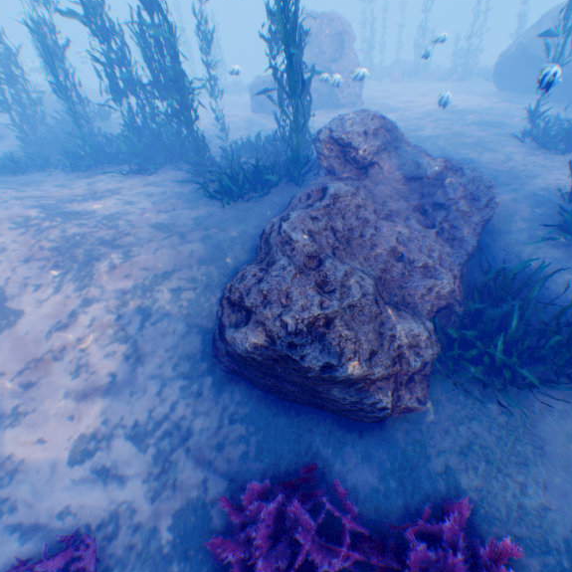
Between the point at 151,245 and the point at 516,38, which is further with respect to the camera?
the point at 516,38

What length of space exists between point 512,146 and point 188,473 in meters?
12.6

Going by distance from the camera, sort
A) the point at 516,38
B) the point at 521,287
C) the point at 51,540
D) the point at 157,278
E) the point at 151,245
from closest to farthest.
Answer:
the point at 51,540, the point at 521,287, the point at 157,278, the point at 151,245, the point at 516,38

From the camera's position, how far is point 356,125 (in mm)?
6721

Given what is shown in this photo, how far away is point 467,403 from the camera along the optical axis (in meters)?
4.82

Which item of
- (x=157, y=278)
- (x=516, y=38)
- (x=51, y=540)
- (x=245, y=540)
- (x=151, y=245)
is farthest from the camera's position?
(x=516, y=38)

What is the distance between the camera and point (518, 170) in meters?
8.41

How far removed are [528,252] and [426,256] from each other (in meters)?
2.57

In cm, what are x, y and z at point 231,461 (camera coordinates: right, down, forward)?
(-82, 263, 488)

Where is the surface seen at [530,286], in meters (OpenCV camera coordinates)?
(4.37, 0.00, 5.56)

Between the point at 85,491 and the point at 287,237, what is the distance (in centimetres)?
470

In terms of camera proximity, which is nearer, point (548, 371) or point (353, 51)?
point (548, 371)

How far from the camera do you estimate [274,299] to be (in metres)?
4.35

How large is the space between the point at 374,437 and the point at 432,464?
2.62 feet

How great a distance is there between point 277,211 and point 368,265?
11.1ft

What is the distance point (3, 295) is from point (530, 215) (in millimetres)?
11084

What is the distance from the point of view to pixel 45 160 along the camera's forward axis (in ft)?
40.4

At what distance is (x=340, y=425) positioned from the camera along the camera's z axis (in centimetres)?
488

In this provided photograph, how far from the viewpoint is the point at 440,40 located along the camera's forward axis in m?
11.9

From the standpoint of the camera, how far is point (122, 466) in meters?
4.89

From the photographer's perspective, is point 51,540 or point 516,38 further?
point 516,38

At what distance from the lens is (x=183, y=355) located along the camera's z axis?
5.70 m

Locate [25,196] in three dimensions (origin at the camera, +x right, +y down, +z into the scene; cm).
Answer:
(-714, -247, 888)
